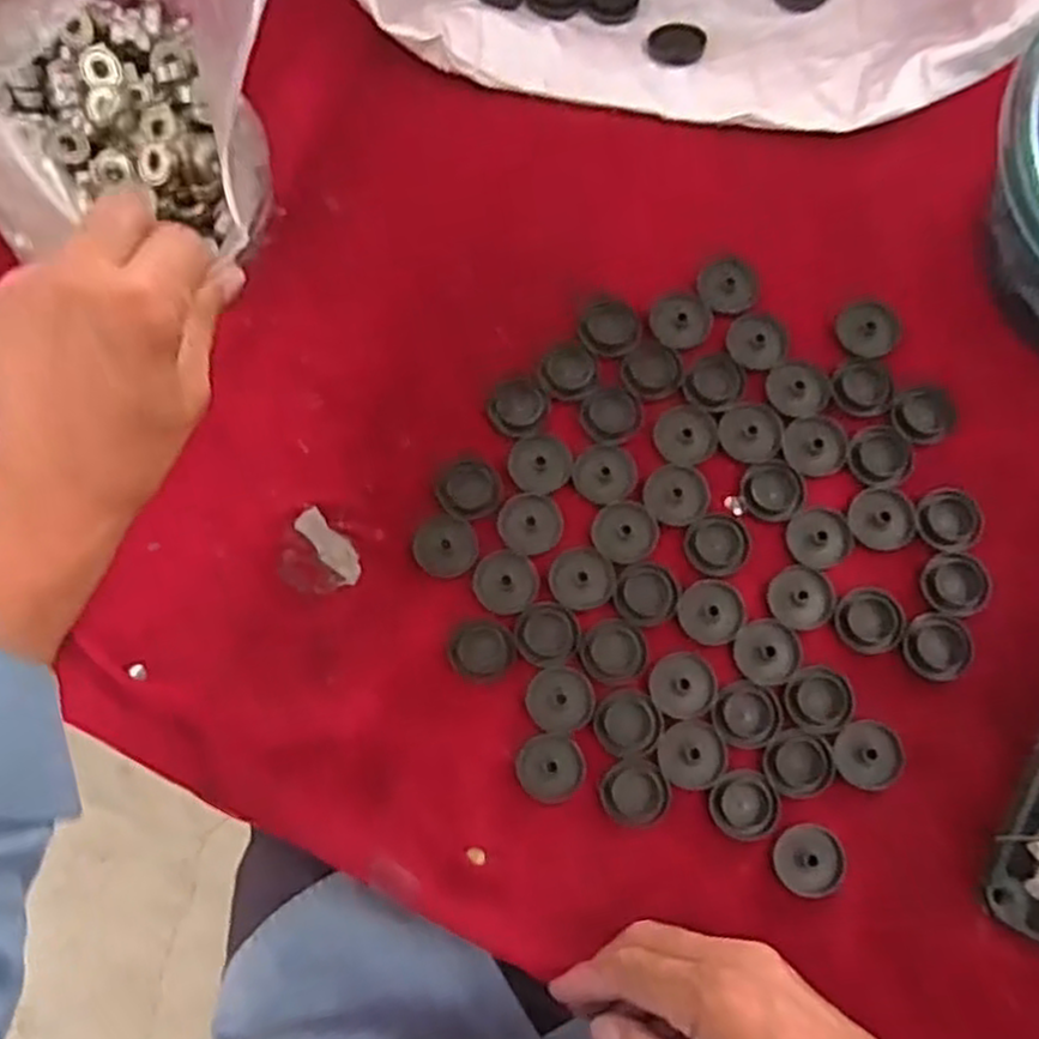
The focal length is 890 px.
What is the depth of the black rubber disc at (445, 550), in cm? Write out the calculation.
Opposite edges: (410, 545), (478, 545)
Physical size ≈ 3.6 cm
Size in pixels = 478 − 410 = 68 px
Distance from the camera = focal length × physical size ÷ size in pixels = 890 × 3.6 ÷ 68 = 47.1 cm
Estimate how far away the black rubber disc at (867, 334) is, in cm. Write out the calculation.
Opposite edges: (833, 330), (901, 330)
Physical size ≈ 3.6 cm
Size in pixels = 901 − 833 = 68 px
Distance from the camera = focal length × physical size ÷ size in pixels = 890 × 3.6 ÷ 68 = 47.1 cm
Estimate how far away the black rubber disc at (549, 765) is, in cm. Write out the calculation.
Opposite edges: (513, 767), (585, 767)
Physical size ≈ 3.5 cm
Size in pixels = 585 − 513 = 72 px
Distance from the camera = focal length × physical size ÷ size in pixels = 890 × 3.5 ÷ 72 = 43.3 cm
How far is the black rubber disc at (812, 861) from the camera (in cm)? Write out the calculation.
Opposite edges: (808, 824), (808, 899)
Physical size ≈ 3.6 cm
Size in pixels = 899 − 824 = 75 px
Distance from the camera = focal length × physical size ÷ size in pixels = 890 × 3.6 ÷ 75 = 42.7 cm
